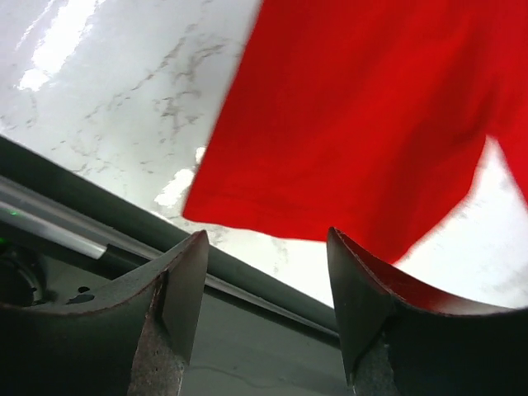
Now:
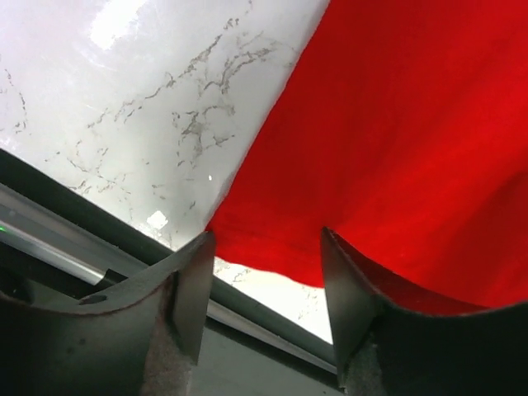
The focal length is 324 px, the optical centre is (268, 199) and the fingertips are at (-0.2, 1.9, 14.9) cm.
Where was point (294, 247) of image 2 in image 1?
[261, 204]
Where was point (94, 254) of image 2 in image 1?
[96, 232]
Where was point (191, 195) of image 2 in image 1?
[173, 167]
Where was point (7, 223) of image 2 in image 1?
[19, 209]
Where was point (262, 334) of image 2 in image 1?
[248, 297]
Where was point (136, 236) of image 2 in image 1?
[130, 210]
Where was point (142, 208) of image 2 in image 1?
[134, 183]
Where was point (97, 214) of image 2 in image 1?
[95, 197]
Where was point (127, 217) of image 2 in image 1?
[122, 192]
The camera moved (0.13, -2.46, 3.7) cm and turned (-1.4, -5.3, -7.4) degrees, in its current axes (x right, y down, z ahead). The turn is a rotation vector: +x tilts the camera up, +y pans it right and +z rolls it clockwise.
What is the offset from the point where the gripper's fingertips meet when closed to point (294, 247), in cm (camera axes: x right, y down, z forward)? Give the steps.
In image 1: (261, 204)
Lens distortion: small
Corrected for the turn = (261, 204) rotated by (1.4, 5.3, 7.4) degrees = (291, 197)
Shift in y = 197 - 247 = -50 px
Pixels from centre = 197 - 199 = -2 px
Depth = (focal length * move down - pixels from centre * move ahead) / shift = (324 * (-2.46) - (-2) * 3.7) / (-50) = (-797.04 - (-7.4)) / (-50) = -789.64 / (-50) = 15.8 cm
Right of the camera = (x - centre x) * depth / focal length = (294 - 268) * 15.8 / 324 = 1.3 cm
Down from the camera = (y - centre y) * depth / focal length = (247 - 199) * 15.8 / 324 = 2.3 cm
Offset = (right, down, depth) - fingertips = (1.3, 2.3, 15.8) - (-0.2, 1.9, 14.9) = (1.5, 0.4, 0.9) cm
If I closed now, would that point be between the fingertips? maybe
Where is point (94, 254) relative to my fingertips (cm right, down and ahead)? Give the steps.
In image 1: (96, 232)
Lens distortion: small
Corrected for the turn = (96, 232) rotated by (1.4, 5.3, 7.4) degrees = (131, 203)
Shift in y = 203 - 254 = -51 px
Pixels from centre = 203 - 199 = 4 px
Depth = (focal length * move down - pixels from centre * move ahead) / shift = (324 * (-2.46) - 4 * 3.7) / (-51) = (-797.04 - 14.8) / (-51) = -811.84 / (-51) = 15.9 cm
Right of the camera = (x - centre x) * depth / focal length = (94 - 268) * 15.9 / 324 = -8.5 cm
Down from the camera = (y - centre y) * depth / focal length = (254 - 199) * 15.9 / 324 = 2.7 cm
Offset = (right, down, depth) - fingertips = (-8.5, 2.7, 15.9) - (-0.2, 1.9, 14.9) = (-8.3, 0.8, 1.0) cm
If I closed now, would that point be between the fingertips? no
